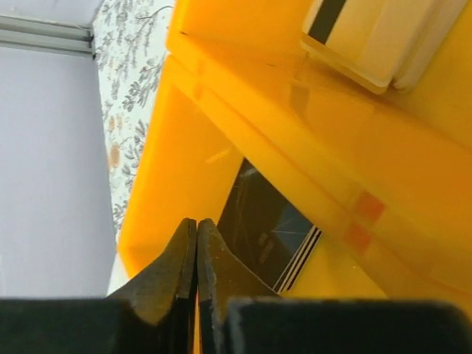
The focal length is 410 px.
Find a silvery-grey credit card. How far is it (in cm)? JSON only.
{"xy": [270, 235], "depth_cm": 21.8}
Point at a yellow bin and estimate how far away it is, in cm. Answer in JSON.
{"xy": [433, 242], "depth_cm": 8.6}
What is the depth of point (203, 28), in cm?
17.6
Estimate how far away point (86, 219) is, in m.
0.566
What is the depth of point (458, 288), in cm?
8.6
